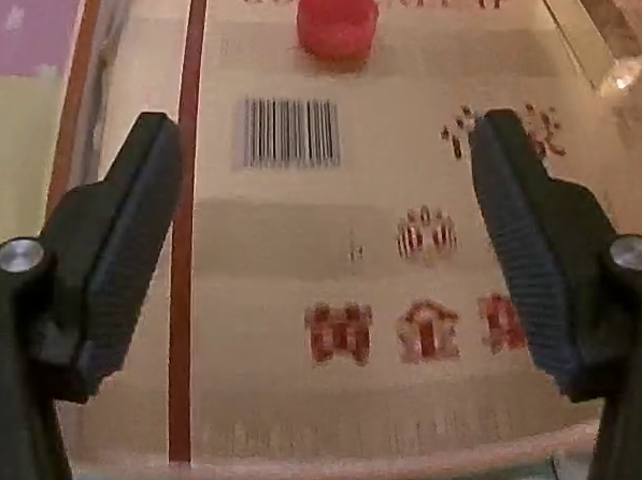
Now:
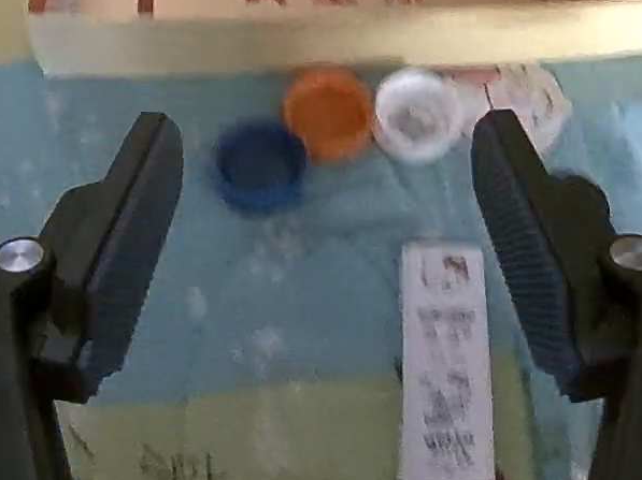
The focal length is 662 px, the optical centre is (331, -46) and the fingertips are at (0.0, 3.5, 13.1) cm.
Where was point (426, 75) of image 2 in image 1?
[540, 477]
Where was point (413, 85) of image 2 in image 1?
out of view
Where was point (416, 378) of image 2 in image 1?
out of view
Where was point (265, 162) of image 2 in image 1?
out of view
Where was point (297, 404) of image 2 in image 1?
out of view
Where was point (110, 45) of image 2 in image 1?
[140, 466]
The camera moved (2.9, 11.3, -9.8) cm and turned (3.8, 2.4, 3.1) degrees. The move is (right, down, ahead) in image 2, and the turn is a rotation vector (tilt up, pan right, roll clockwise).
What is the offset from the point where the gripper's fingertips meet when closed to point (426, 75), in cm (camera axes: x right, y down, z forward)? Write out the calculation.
Same point in image 1: (540, 477)
Lens distortion: too large to triangulate
Depth ≈ 22.7 cm
Right of the camera = (x - centre x) · depth / focal length = (426 - 331) · 22.7 / 662 = 3.3 cm
Down from the camera = (y - centre y) · depth / focal length = (75 - (-46)) · 22.7 / 662 = 4.1 cm
Offset = (right, down, depth) - fingertips = (3.3, 4.1, 22.7) - (0.0, 3.5, 13.1) = (3.3, 0.6, 9.6) cm
Between the fingers? no
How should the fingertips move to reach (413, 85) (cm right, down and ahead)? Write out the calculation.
Same point in image 1: out of view, so can't triangulate
Depth ≈ 22.3 cm
Right of the camera = (x - centre x) · depth / focal length = (413 - 331) · 22.3 / 662 = 2.8 cm
Down from the camera = (y - centre y) · depth / focal length = (85 - (-46)) · 22.3 / 662 = 4.4 cm
Offset = (right, down, depth) - fingertips = (2.8, 4.4, 22.3) - (0.0, 3.5, 13.1) = (2.8, 0.9, 9.2) cm
Between the fingers? no
